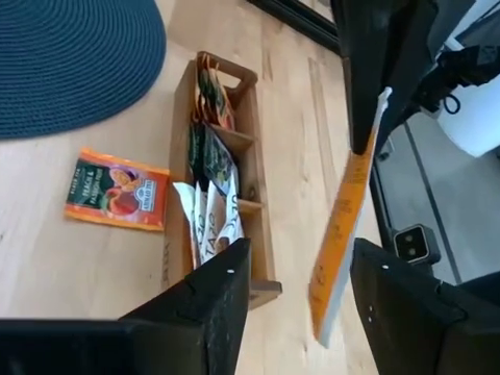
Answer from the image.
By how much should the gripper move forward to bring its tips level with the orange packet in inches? That'd be 6.8 inches.
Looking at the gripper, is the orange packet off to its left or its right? The orange packet? left.
